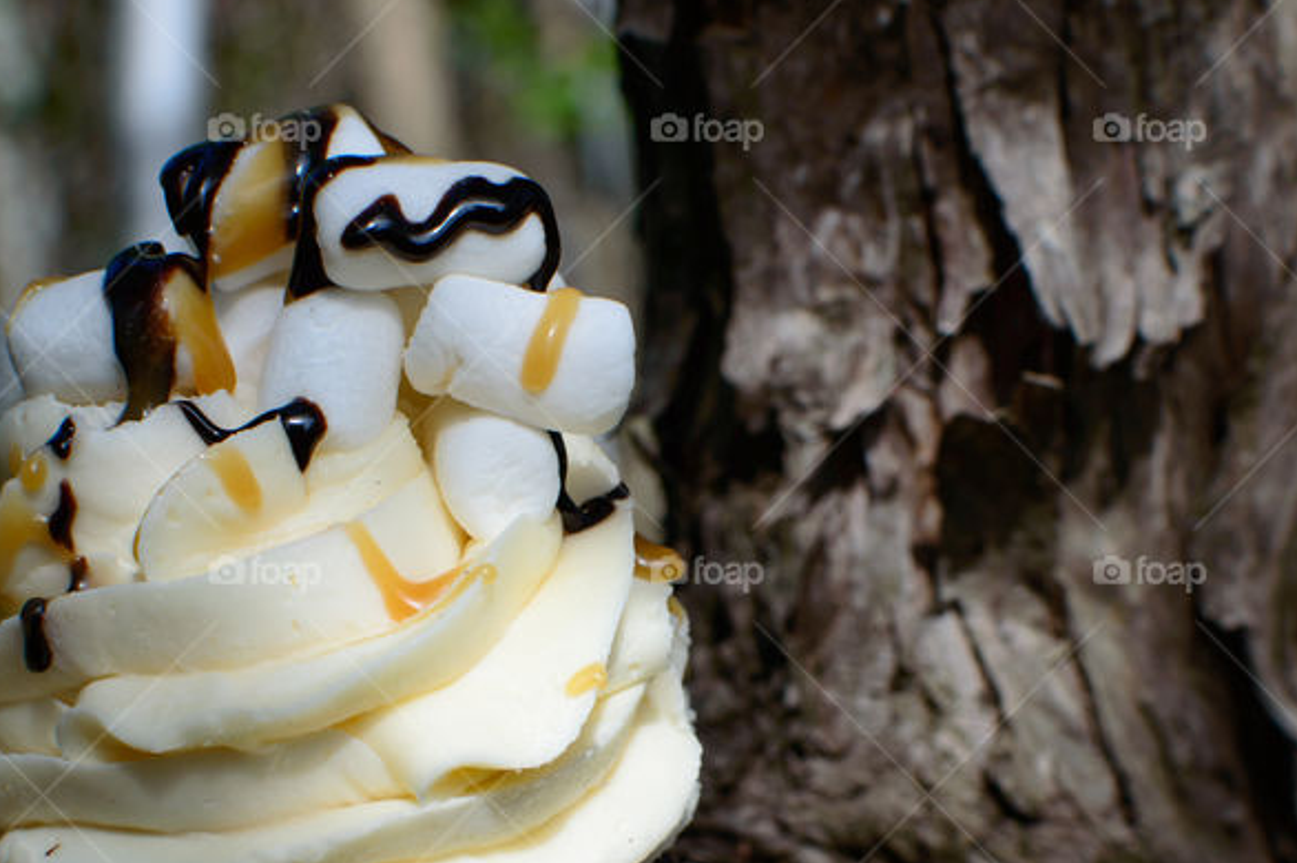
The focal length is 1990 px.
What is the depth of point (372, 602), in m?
0.162
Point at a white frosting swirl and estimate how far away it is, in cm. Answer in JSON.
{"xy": [313, 669], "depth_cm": 15.8}
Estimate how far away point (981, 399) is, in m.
0.222
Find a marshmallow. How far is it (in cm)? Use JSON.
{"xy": [426, 224], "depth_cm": 16.5}
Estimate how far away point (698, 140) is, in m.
0.228
